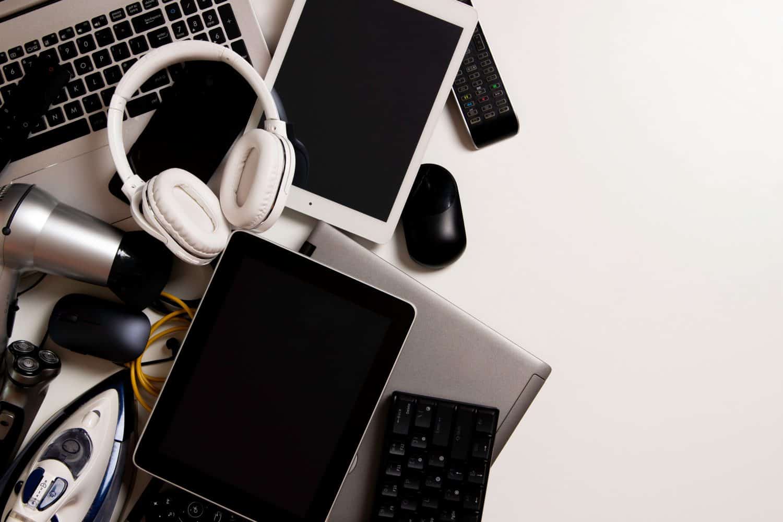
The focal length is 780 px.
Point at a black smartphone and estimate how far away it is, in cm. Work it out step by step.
Location: (192, 123)
Edge pixels: (120, 199), (239, 73)
Size in pixels = √((239 - 120)² + (199 - 73)²) = 173 px
True size ≈ 17.0 cm
Distance = focal length × true size / size in pixels = 780 × 17.0 / 173 = 76.6 cm
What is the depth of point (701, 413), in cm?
83.6
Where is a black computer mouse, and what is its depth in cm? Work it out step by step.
Location: (434, 218)
Edge pixels: (432, 164), (436, 268)
Size in pixels = √((436 - 432)² + (268 - 164)²) = 104 px
True size ≈ 10.6 cm
Distance = focal length × true size / size in pixels = 780 × 10.6 / 104 = 79.5 cm
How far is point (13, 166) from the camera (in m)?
0.76
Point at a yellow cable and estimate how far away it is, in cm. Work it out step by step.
Location: (154, 337)
Edge pixels: (137, 400), (179, 298)
Size in pixels = √((179 - 137)² + (400 - 298)²) = 110 px
True size ≈ 11.1 cm
Distance = focal length × true size / size in pixels = 780 × 11.1 / 110 = 78.7 cm
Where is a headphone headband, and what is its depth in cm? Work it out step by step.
Location: (167, 60)
Edge pixels: (106, 126), (244, 60)
Size in pixels = √((244 - 106)² + (126 - 60)²) = 153 px
True size ≈ 13.5 cm
Distance = focal length × true size / size in pixels = 780 × 13.5 / 153 = 68.8 cm
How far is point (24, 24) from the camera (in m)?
0.76
